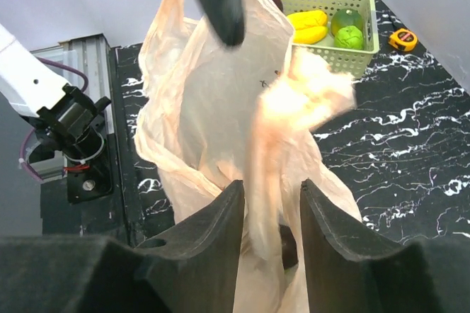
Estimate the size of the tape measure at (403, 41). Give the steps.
Actual size ≈ 6.2 cm
Endpoints: (394, 32), (412, 50)
Apparent size = √((412 − 394)² + (50 − 32)²) = 25 px
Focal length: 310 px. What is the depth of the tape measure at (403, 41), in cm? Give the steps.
Depth = focal length × actual size ÷ apparent size = 310 × 6.2 ÷ 25 = 76.9 cm
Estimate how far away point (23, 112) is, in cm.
41.1
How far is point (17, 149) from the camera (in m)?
0.55
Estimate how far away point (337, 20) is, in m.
0.71
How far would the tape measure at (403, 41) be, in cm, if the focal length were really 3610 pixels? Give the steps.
Depth = focal length × actual size ÷ apparent size = 3610 × 6.2 ÷ 25 = 895.3 cm
